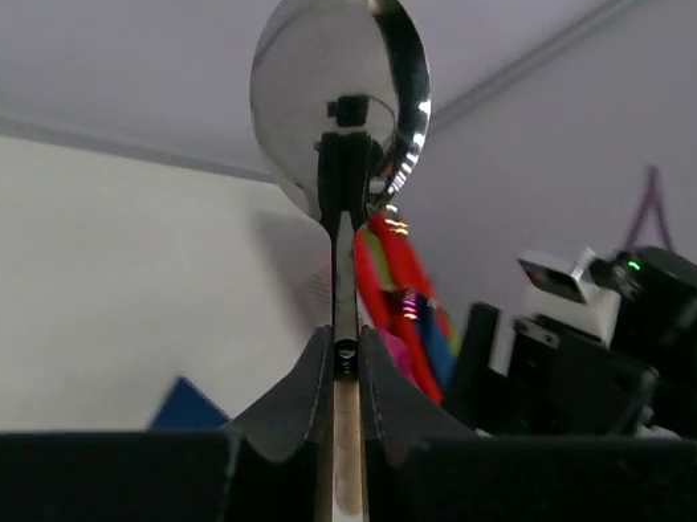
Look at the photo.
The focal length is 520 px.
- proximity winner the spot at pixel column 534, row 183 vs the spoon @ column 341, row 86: spoon @ column 341, row 86
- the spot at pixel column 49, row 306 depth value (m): 0.457
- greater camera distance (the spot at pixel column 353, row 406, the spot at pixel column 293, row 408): spot at pixel column 353, row 406
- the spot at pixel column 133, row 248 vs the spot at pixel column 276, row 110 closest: spot at pixel column 276, row 110
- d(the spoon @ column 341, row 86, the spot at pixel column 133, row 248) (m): 0.472
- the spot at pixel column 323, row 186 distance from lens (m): 0.158
